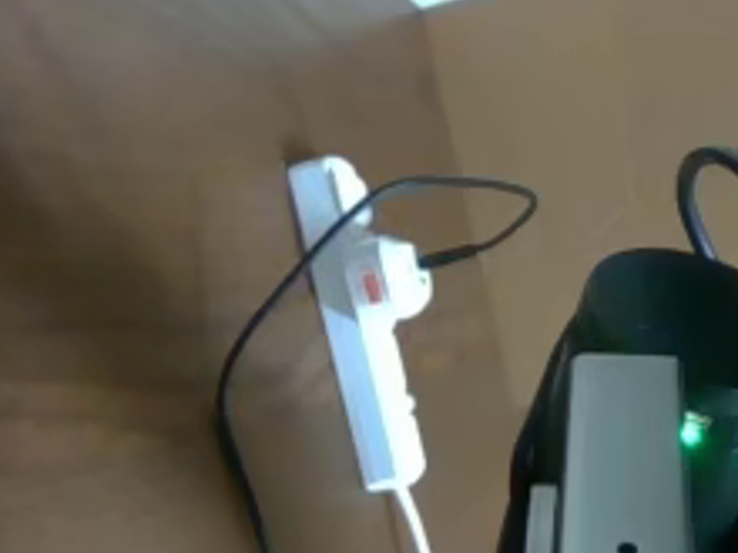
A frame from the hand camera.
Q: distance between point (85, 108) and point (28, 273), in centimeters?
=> 10.1
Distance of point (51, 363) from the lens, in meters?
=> 0.450
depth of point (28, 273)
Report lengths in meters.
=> 0.453
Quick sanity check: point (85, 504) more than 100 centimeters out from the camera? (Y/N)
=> N
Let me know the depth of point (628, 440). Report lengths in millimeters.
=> 101
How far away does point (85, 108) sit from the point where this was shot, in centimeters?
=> 52.4
